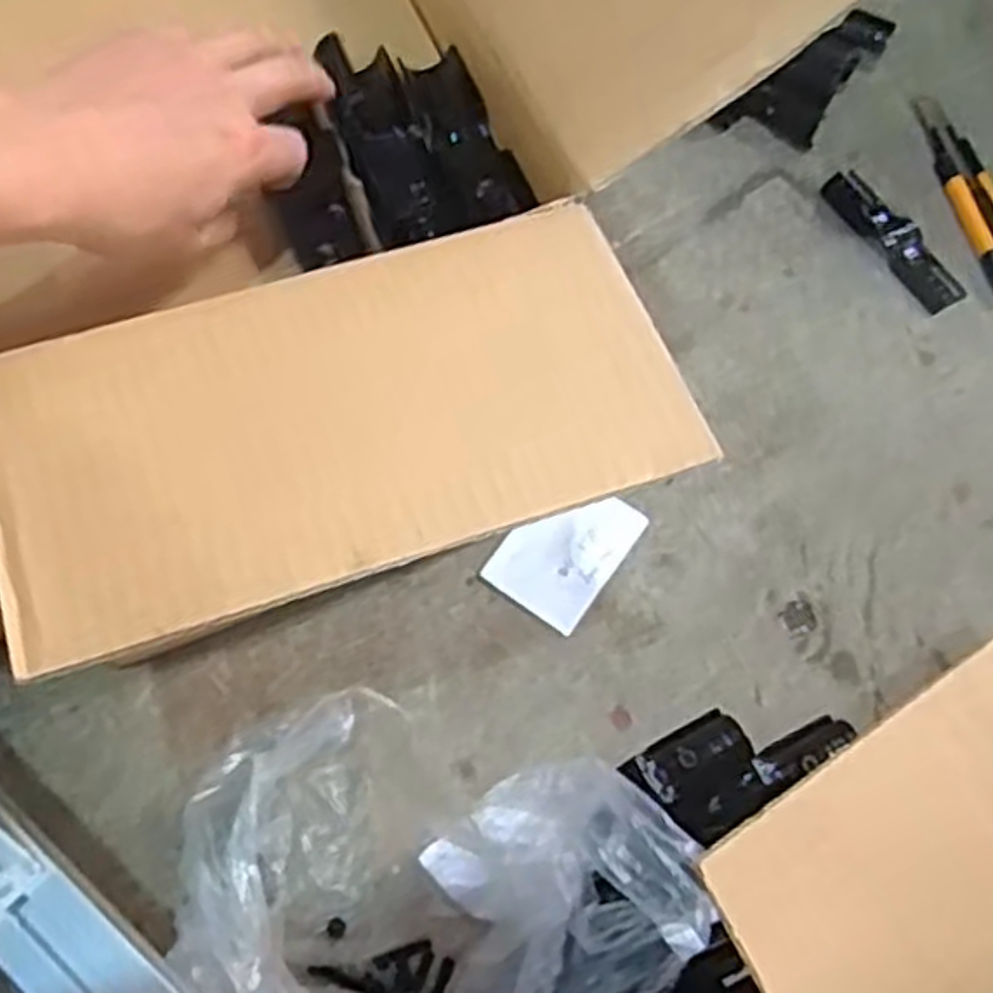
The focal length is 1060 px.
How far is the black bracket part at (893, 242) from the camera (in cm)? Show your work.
Endpoints: (833, 174), (955, 303)
True size ≈ 13.1 cm
Size in pixels = √((955 − 833)² + (303 − 174)²) = 178 px
Distance = focal length × true size / size in pixels = 1060 × 13.1 / 178 = 78.0 cm
